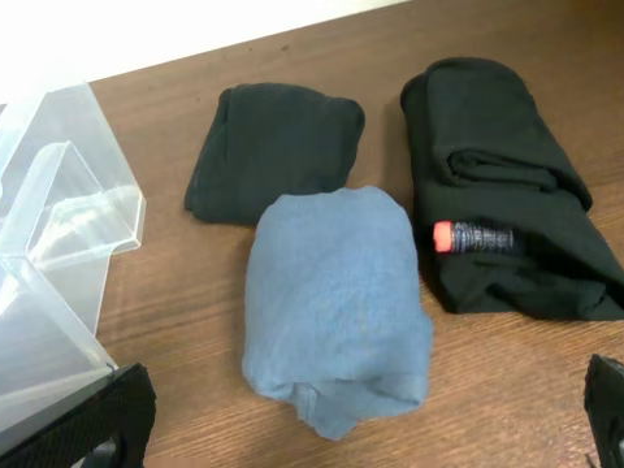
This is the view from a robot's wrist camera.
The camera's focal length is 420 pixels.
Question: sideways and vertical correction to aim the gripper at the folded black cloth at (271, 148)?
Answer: Left 5.9 cm and up 0.1 cm.

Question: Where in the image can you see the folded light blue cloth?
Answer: (329, 299)

